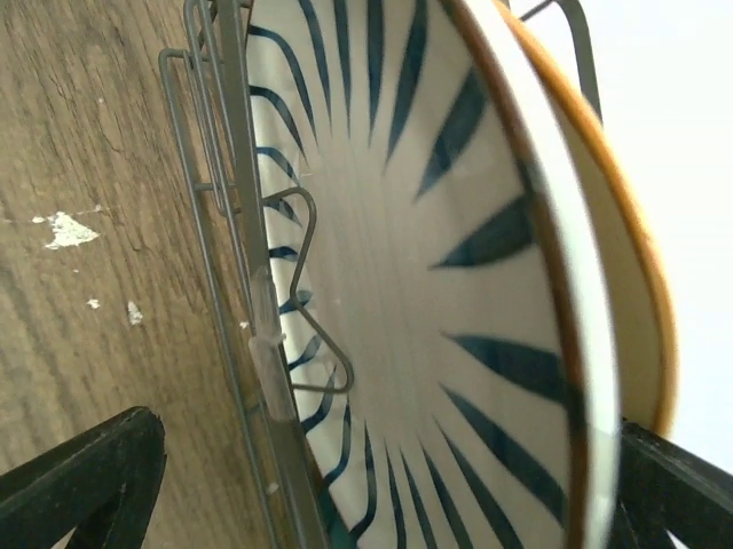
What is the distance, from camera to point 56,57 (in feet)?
0.603

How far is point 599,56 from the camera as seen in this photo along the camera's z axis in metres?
0.304

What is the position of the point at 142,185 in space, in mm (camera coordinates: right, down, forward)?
(-101, -41, 203)

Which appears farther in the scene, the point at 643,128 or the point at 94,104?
the point at 643,128

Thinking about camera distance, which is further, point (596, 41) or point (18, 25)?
point (596, 41)

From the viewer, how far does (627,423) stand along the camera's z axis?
82mm

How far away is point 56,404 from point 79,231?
7.0 centimetres

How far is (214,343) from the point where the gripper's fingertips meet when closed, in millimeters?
147

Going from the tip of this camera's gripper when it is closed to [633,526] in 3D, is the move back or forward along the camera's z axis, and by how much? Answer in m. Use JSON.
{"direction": "back", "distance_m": 0.017}

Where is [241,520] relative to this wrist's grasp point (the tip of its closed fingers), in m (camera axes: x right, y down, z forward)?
(-0.063, 0.090, 0.127)

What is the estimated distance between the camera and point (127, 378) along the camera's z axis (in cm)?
19.3

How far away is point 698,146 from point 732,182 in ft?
0.131

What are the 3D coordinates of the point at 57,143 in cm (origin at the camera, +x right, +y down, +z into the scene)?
(-12.6, -5.4, 18.1)

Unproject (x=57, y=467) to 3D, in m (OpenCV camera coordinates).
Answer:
(-0.045, 0.029, 0.066)

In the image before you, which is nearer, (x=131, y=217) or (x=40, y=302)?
(x=40, y=302)

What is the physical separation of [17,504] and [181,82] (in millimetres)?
209

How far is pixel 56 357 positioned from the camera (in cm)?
17.6

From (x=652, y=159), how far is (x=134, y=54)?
1.324 feet

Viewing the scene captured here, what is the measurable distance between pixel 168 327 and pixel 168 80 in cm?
11.9

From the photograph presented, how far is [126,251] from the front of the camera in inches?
7.74

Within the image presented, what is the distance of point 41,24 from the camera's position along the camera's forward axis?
0.181 m

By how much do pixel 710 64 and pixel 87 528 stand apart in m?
0.475

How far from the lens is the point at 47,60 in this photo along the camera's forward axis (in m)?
0.181

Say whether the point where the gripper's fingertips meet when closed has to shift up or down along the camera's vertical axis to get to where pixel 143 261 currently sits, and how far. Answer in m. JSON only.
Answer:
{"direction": "up", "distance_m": 0.040}

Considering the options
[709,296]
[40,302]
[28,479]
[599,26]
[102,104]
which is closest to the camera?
[28,479]

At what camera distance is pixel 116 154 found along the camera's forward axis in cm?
19.6

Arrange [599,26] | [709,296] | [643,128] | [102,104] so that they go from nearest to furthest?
[102,104] → [599,26] → [643,128] → [709,296]
